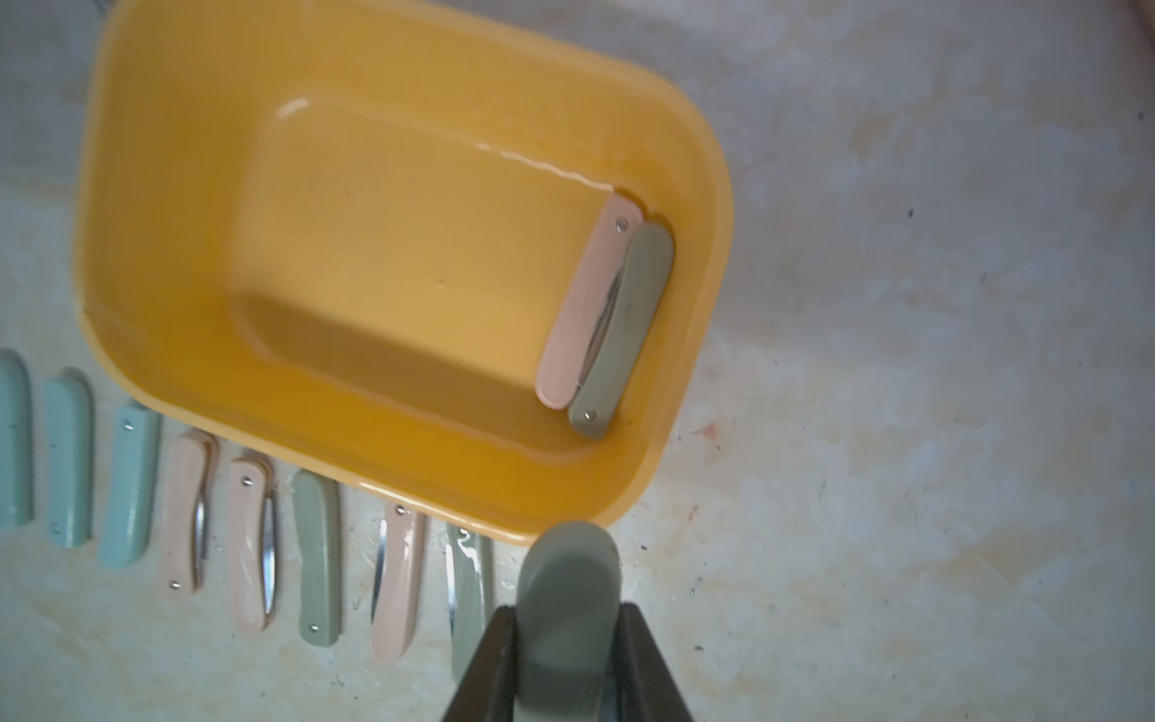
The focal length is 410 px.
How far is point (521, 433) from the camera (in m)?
0.21
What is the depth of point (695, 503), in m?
0.21
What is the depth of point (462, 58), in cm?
15.0
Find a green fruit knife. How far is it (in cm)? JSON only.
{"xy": [565, 562], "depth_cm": 7.9}
